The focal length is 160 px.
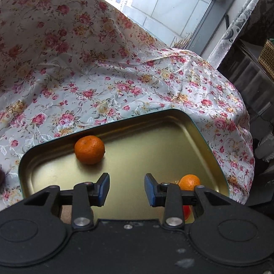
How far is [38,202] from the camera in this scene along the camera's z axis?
67mm

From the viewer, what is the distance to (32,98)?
249 mm

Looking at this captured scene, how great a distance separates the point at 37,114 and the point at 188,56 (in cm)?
45.5

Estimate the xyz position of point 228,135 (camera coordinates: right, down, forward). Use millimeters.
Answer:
(206, -3, 312)

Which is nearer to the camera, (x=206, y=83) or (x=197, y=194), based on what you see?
(x=197, y=194)

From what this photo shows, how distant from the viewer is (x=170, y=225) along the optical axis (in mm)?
54

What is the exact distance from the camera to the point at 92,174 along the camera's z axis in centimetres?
21.7

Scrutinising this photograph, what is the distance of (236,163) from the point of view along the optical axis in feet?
1.063

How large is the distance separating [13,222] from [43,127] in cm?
22.3

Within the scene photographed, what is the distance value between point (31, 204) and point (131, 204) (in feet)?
0.551

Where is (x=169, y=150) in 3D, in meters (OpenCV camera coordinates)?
(0.058, 0.024, 0.275)

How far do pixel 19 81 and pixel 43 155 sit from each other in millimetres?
176

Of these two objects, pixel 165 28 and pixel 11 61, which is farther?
pixel 165 28

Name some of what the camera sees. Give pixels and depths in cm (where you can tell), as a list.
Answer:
- brown fruit (65, 213)
- red tomato (186, 211)
- mandarin (90, 149): 20.0 cm
- gold tray (180, 144): 28.9 cm

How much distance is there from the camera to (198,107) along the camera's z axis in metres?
0.337

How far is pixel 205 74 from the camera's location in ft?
1.344

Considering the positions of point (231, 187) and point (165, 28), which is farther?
point (165, 28)

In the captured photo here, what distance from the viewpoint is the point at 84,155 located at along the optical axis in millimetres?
199
